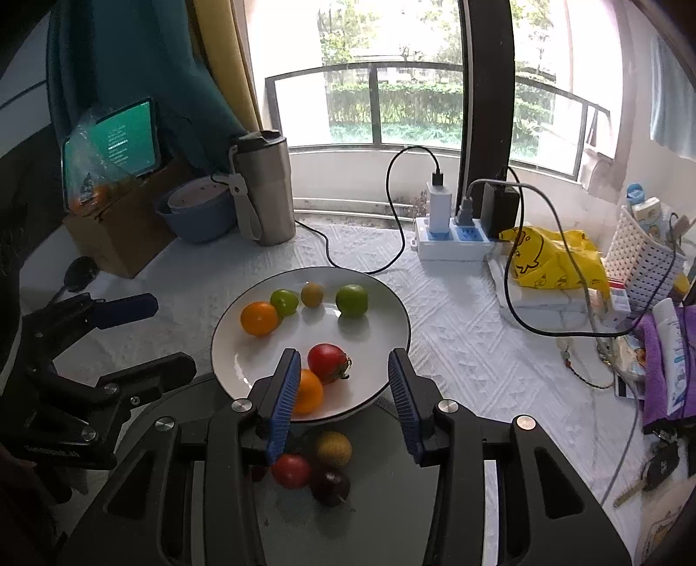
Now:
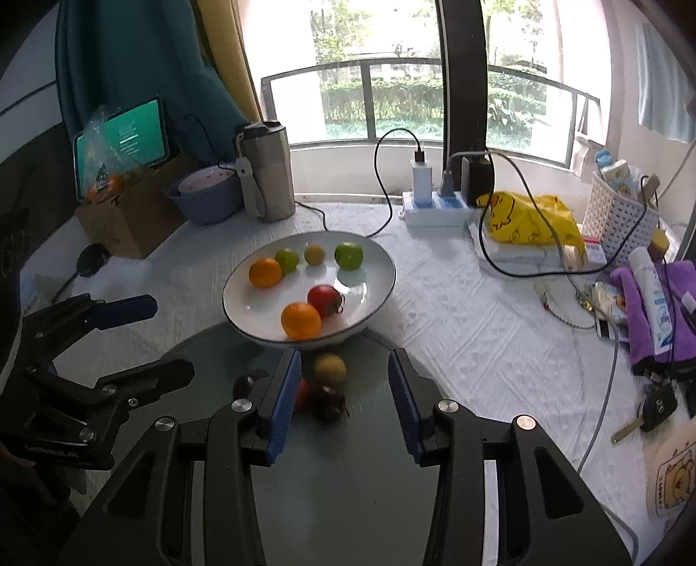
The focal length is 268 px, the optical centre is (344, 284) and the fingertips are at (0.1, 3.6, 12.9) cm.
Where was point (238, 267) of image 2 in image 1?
[230, 306]
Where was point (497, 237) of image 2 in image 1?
[522, 282]
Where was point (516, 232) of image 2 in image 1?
[543, 278]
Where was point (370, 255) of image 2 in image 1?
[379, 303]
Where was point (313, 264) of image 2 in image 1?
[313, 307]
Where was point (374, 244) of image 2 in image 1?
[384, 286]
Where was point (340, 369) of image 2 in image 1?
[345, 453]
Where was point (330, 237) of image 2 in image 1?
[334, 276]
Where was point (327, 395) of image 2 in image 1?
[331, 483]
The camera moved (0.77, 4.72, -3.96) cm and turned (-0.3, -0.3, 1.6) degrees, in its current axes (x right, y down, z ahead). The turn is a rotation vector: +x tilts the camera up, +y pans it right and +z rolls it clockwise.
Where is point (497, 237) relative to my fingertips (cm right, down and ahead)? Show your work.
Match in image 1: (522, 282)
Lens distortion: too large to triangulate
Depth ≈ 27.9 cm
Right of the camera ≈ 18.3 cm
Down from the camera ≈ -5.7 cm
From the fingertips = (right, down, depth) - fingertips = (18.3, -5.7, 27.9) - (0.1, 3.6, 12.9) = (18.2, -9.3, 15.0) cm
Between the fingers? no
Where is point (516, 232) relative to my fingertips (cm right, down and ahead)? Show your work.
Match in image 1: (543, 278)
Lens distortion: too large to triangulate
Depth ≈ 26.5 cm
Right of the camera ≈ 20.4 cm
Down from the camera ≈ -6.1 cm
From the fingertips = (right, down, depth) - fingertips = (20.4, -6.1, 26.5) - (0.1, 3.6, 12.9) = (20.3, -9.7, 13.6) cm
Between the fingers? no
